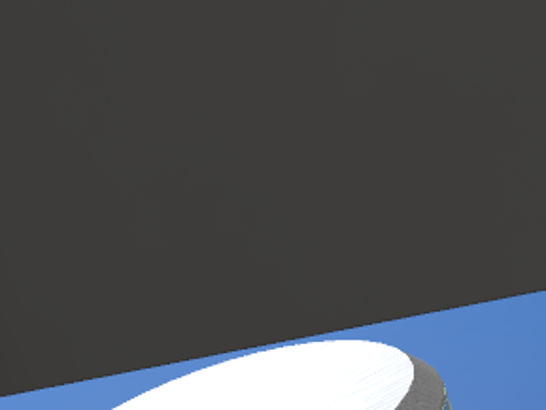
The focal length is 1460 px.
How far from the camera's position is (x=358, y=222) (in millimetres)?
394

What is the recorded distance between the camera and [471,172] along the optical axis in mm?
380

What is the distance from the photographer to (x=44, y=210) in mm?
423

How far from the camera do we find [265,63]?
389 mm

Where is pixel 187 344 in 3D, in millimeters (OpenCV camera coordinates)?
(-24, 40, 421)

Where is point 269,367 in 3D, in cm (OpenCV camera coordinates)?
(-0.1, 2.9, 26.4)

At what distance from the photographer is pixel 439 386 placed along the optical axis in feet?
0.780

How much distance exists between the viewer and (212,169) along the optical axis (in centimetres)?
40.3

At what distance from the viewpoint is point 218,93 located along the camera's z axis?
0.396 m

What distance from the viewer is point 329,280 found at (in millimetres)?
402

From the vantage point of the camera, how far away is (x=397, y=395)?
23.0 centimetres
